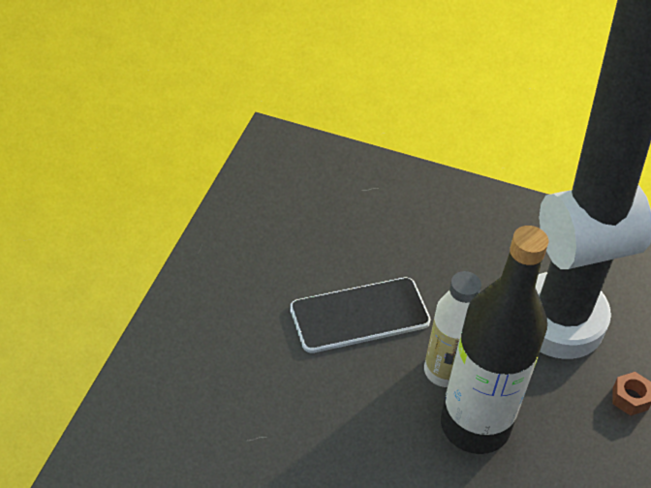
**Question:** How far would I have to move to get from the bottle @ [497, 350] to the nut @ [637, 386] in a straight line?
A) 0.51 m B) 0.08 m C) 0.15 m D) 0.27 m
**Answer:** D) 0.27 m

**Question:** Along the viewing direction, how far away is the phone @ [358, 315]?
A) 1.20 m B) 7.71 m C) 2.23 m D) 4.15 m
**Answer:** A) 1.20 m

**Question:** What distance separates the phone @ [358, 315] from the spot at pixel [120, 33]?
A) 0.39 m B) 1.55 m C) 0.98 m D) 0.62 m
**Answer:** B) 1.55 m

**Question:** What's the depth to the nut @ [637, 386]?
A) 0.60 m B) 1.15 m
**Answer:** B) 1.15 m

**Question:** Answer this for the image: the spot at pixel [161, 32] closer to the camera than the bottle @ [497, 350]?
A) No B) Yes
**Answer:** A) No

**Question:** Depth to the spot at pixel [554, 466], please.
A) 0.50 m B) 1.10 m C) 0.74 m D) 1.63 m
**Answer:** B) 1.10 m

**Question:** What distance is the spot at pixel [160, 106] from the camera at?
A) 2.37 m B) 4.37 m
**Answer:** A) 2.37 m

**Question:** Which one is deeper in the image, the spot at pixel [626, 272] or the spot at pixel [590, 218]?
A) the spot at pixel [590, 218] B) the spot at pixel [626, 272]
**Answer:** B) the spot at pixel [626, 272]

